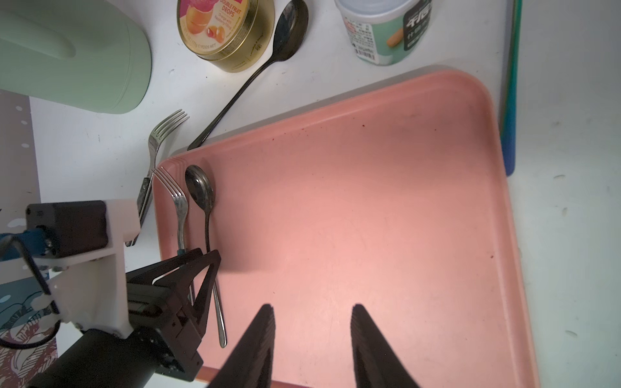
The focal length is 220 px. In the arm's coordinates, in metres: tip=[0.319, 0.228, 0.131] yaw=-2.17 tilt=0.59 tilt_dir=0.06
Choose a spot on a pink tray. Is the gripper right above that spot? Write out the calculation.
Pink tray: pixel (363, 208)
Going straight down, the gripper lands at: (360, 249)
Offset right in the image ≈ 0.002 m
Offset up in the image ≈ 0.036 m
Image right, in the arm's axes = (cos(yaw), sin(yaw)) = (cos(-2.17), sin(-2.17)) = (-0.564, -0.826)
Image up, in the arm's axes = (-sin(yaw), cos(yaw)) = (0.826, -0.564)
Move = offset right × image right + offset up × image up = 0.002 × (-0.564, -0.826) + 0.036 × (0.826, -0.564) = (0.029, -0.022) m
New position = tip + move = (0.319, 0.228) + (0.029, -0.022) = (0.348, 0.206) m
Distance to move = √(0.029² + (-0.022)²) = 0.036 m
Lined up (within 0.02 m)? 0.036 ≥ 0.02, so no
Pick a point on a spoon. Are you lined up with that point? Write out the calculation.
Spoon: pixel (292, 25)
Going straight down, the gripper lands at: (360, 249)
Offset right in the image ≈ -0.062 m
Offset up in the image ≈ 0.197 m
Image right, in the arm's axes = (cos(yaw), sin(yaw)) = (cos(-2.17), sin(-2.17)) = (-0.564, -0.826)
Image up, in the arm's axes = (-sin(yaw), cos(yaw)) = (0.826, -0.564)
Move = offset right × image right + offset up × image up = -0.062 × (-0.564, -0.826) + 0.197 × (0.826, -0.564) = (0.198, -0.060) m
New position = tip + move = (0.319, 0.228) + (0.198, -0.060) = (0.517, 0.168) m
Distance to move = √(0.198² + (-0.060)²) = 0.207 m
Lined up (within 0.02 m)? 0.207 ≥ 0.02, so no
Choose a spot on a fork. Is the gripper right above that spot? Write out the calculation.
Fork: pixel (165, 128)
Going straight down, the gripper lands at: (360, 249)
Offset right in the image ≈ -0.248 m
Offset up in the image ≈ 0.124 m
Image right, in the arm's axes = (cos(yaw), sin(yaw)) = (cos(-2.17), sin(-2.17)) = (-0.564, -0.826)
Image up, in the arm's axes = (-sin(yaw), cos(yaw)) = (0.826, -0.564)
Move = offset right × image right + offset up × image up = -0.248 × (-0.564, -0.826) + 0.124 × (0.826, -0.564) = (0.242, 0.135) m
New position = tip + move = (0.319, 0.228) + (0.242, 0.135) = (0.561, 0.363) m
Distance to move = √(0.242² + 0.135²) = 0.277 m
Lined up (within 0.02 m)? 0.277 ≥ 0.02, so no
